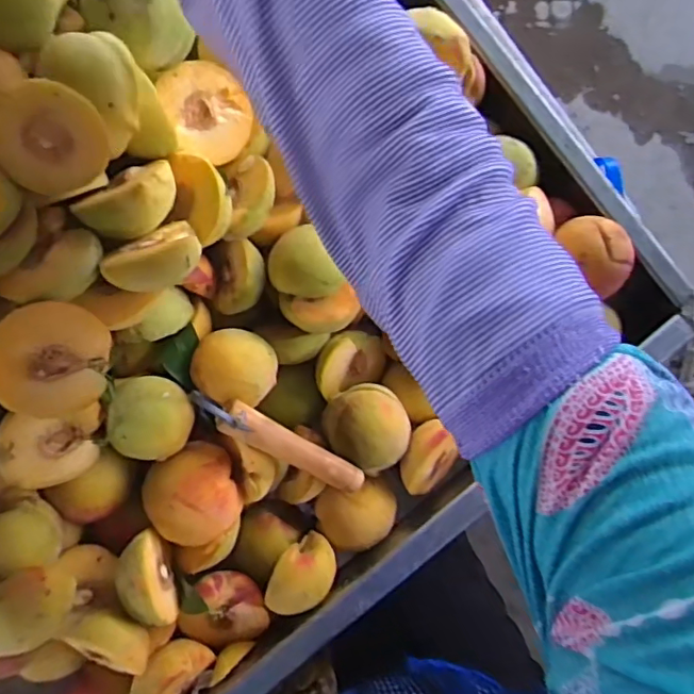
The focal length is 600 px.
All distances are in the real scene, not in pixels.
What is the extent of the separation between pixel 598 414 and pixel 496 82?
15.95 inches

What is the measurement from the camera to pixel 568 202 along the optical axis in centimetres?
51.8

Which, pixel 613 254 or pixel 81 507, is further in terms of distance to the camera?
pixel 613 254

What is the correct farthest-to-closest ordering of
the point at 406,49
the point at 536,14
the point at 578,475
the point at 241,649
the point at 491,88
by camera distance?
the point at 536,14
the point at 491,88
the point at 241,649
the point at 406,49
the point at 578,475

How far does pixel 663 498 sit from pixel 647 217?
1072 millimetres

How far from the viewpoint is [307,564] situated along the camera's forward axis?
42.3 cm

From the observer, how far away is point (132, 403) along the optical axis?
14.98 inches

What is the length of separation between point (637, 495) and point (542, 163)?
0.40 m

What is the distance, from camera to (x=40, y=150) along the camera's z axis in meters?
0.30

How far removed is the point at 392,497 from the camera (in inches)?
18.57

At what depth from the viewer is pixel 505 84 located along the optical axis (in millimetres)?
508

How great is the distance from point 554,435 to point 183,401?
270 mm

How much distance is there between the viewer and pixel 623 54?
108.0 cm

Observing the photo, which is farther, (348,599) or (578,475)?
(348,599)

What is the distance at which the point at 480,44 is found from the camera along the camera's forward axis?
20.06 inches

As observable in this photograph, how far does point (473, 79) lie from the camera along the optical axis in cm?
49.8

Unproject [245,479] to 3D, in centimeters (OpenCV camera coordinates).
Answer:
(-7.2, 9.4, 42.4)

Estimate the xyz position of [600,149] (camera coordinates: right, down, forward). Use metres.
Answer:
(0.485, -0.377, 1.142)

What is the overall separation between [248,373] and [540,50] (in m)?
0.94

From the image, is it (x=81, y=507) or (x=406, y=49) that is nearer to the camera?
(x=406, y=49)

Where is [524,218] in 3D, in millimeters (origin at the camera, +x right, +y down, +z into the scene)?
(69, -50, 231)

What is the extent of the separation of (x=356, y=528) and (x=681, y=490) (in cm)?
29.9

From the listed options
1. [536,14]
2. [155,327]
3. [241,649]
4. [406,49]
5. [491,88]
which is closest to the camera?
[406,49]
